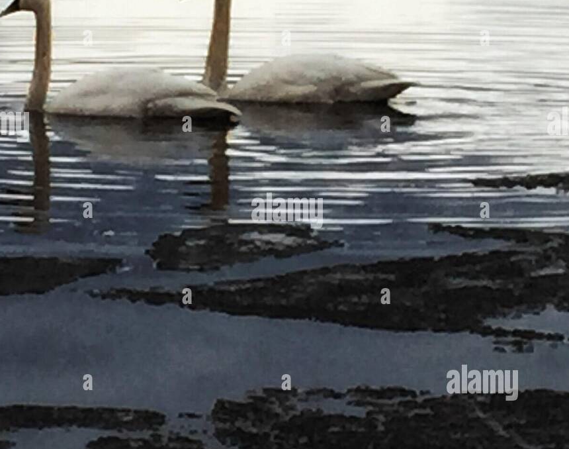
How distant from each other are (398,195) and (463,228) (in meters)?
1.22

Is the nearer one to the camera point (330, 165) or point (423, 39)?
point (330, 165)

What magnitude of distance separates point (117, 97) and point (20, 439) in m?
8.64

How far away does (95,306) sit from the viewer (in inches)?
448

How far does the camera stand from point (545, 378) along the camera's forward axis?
33.6 ft

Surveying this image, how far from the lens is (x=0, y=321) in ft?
36.5

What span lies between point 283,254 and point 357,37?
13940mm

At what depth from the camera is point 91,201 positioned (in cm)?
1426

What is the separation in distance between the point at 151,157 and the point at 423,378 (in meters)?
6.27

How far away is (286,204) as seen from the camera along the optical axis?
14.1 meters

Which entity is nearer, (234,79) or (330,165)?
(330,165)

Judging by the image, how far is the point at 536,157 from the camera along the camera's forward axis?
16.2 metres

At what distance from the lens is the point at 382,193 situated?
47.6 feet

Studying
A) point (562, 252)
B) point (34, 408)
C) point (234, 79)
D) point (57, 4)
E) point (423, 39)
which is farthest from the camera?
point (57, 4)

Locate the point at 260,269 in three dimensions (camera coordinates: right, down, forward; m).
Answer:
(-0.14, 0.27, 12.21)

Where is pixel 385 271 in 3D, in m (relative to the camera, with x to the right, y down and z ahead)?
(0.59, 0.27, 12.11)

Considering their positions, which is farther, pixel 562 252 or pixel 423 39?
pixel 423 39

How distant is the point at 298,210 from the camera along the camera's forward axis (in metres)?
13.9

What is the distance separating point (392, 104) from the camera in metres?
19.3

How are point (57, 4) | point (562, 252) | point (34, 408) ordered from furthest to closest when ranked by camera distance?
point (57, 4)
point (562, 252)
point (34, 408)

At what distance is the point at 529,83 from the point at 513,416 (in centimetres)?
1159

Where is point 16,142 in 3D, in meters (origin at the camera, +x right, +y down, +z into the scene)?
(-2.17, -0.66, 16.90)

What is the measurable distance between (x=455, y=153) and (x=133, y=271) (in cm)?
483
